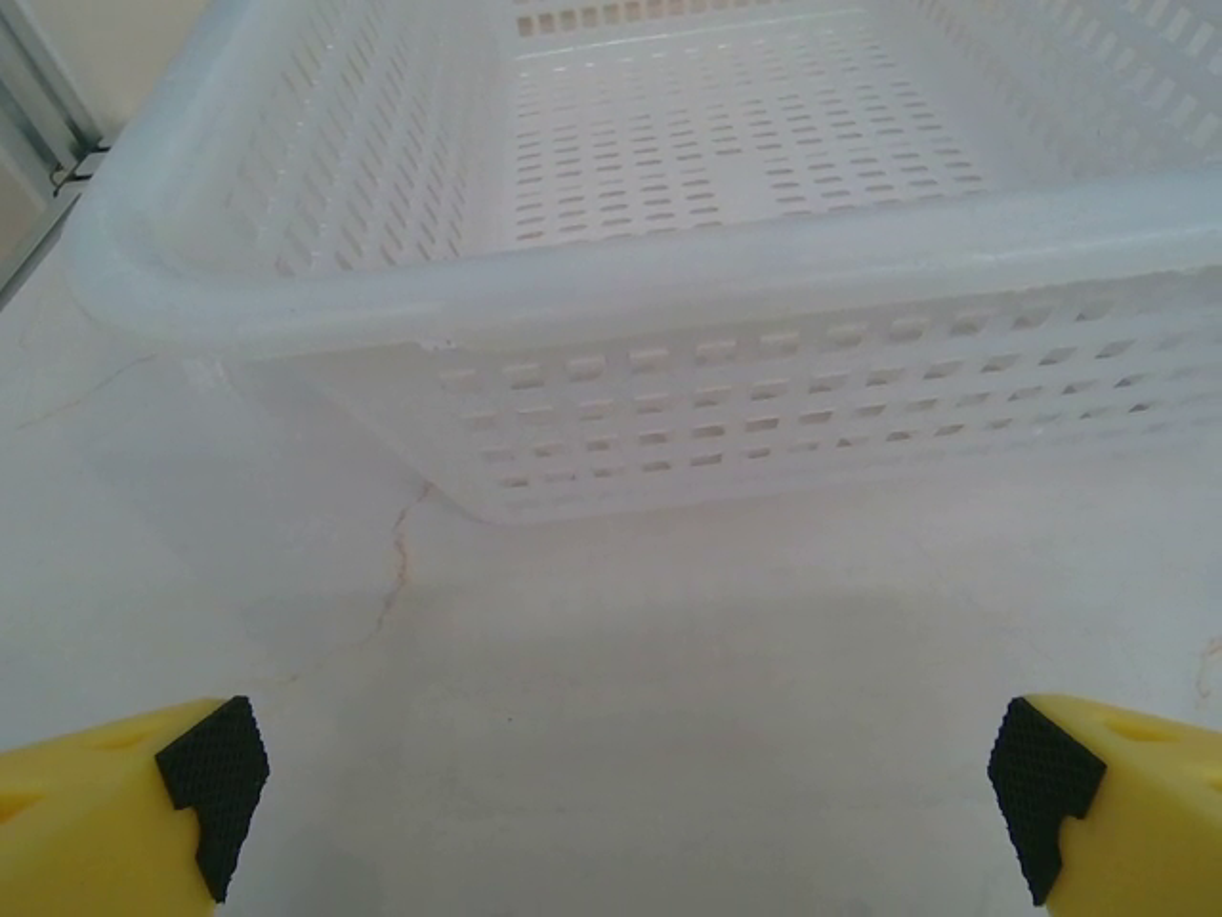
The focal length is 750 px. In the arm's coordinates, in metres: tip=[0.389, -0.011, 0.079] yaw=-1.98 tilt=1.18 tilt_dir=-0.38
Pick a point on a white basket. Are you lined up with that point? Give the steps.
White basket: at (888, 234)
Spot straight below the gripper: (653, 868)
Error right in the picture ≈ 0.036 m
Error up in the picture ≈ 0.043 m
Picture right, in the arm's axes = (cos(yaw), sin(yaw)) = (cos(-1.98), sin(-1.98)) = (-0.398, -0.917)
Picture up, in the arm's axes = (-sin(yaw), cos(yaw)) = (0.917, -0.398)
Move = error right * picture right + error up * picture up = 0.036 * (-0.398, -0.917) + 0.043 * (0.917, -0.398) = (0.025, -0.050) m
Target = tip + move = (0.389, -0.011) + (0.025, -0.050) = (0.414, -0.061) m
Length of the move = sqrt(0.025^2 + (-0.050)^2) = 0.056 m
Lined up (within 0.02 m)? 0.056 >= 0.02, so no
